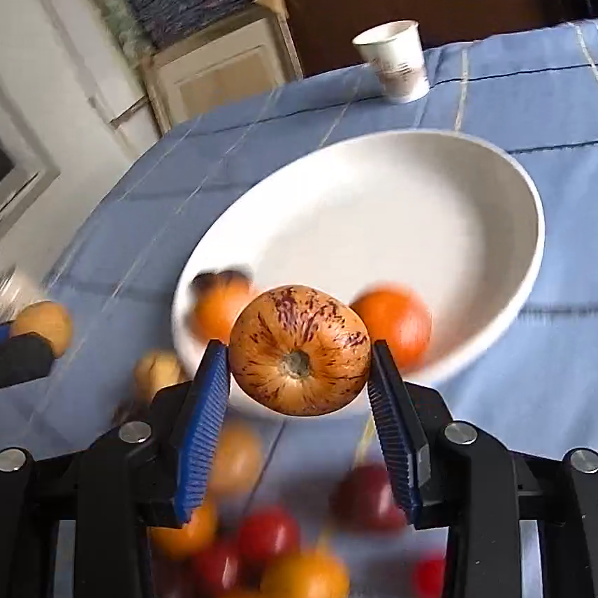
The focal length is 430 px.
<question>How wide is the speckled fruit @ (298, 354), for grasping purposes? Round it.</question>
<answer>approximately 4 cm</answer>
<question>What is the depth value of the white oval plate? Round it.</question>
<answer>approximately 31 cm</answer>
<question>What's the distance between the speckled fruit @ (298, 354) and the white oval plate @ (434, 212)? Round it.</question>
<answer>approximately 22 cm</answer>
<question>Which sits closer to the camera, the speckled fruit @ (298, 354) or the red tomato @ (267, 534), in this frame?</question>
<answer>the speckled fruit</answer>
